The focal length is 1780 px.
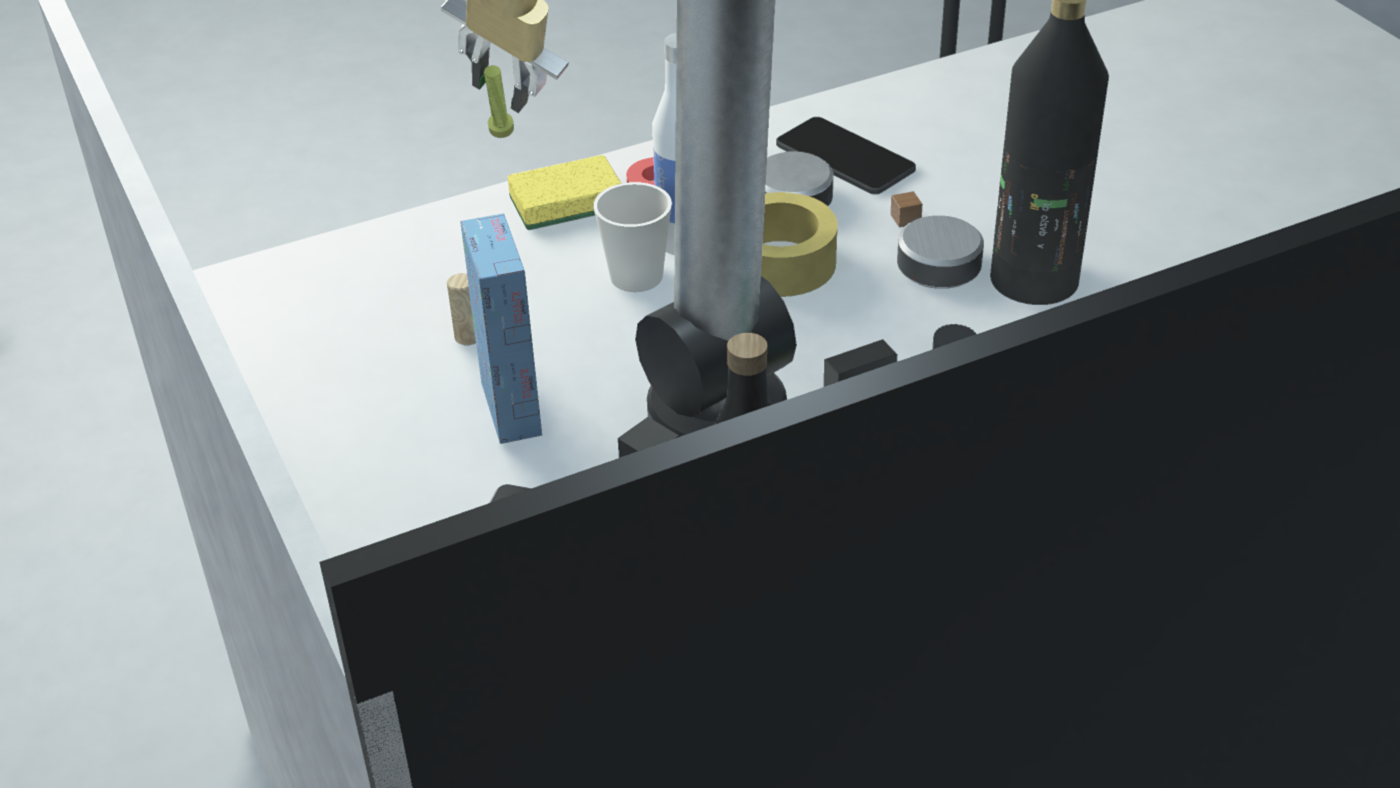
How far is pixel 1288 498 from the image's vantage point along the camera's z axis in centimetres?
127.4

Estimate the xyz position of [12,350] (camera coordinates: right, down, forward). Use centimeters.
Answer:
(-110.2, -7.0, 284.8)

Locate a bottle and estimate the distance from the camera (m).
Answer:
[1049,160], 1.632 m

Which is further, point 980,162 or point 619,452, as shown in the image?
point 980,162

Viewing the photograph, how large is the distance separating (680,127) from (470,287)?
292 millimetres

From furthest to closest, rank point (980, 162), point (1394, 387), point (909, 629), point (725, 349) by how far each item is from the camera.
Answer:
point (980, 162)
point (725, 349)
point (1394, 387)
point (909, 629)

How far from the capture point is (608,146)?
3271 mm

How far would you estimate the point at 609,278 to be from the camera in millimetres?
1787

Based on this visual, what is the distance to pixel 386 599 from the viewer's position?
922mm

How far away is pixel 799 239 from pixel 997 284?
20.9 centimetres

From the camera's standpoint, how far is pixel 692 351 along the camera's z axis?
1488 millimetres

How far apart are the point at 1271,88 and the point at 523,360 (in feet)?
3.281

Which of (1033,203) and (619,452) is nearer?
(619,452)

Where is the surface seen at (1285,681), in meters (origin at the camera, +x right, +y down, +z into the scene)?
(0.474, 0.233, 1.440)

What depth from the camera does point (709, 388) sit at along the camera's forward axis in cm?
150.2

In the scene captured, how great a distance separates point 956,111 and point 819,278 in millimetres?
370

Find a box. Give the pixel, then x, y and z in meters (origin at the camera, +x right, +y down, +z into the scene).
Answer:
(502,327), at (-0.169, -0.057, 1.518)

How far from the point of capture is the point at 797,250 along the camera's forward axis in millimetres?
1735

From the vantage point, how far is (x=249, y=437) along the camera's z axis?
1.126 meters
